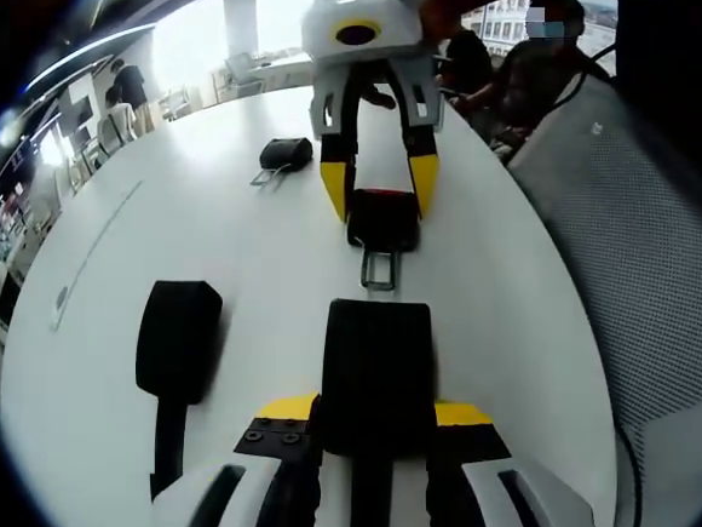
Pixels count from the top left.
<question>Which one's further back, the point at (219, 86) or the point at (214, 278)?</question>
<answer>point at (219, 86)</answer>
<question>Work out how far the point at (522, 101) is from the camera's viewpoint. [meters] Just the number.</question>
<answer>0.666</answer>
<question>What's the 3D distance the point at (228, 84) to the point at (257, 394) in meters? Just the number.</question>
<answer>4.576</answer>
<question>What's the as-the-crow-flies distance from the point at (219, 86) to the point at (214, 278) in meters? Just the number.</question>
<answer>4.537</answer>
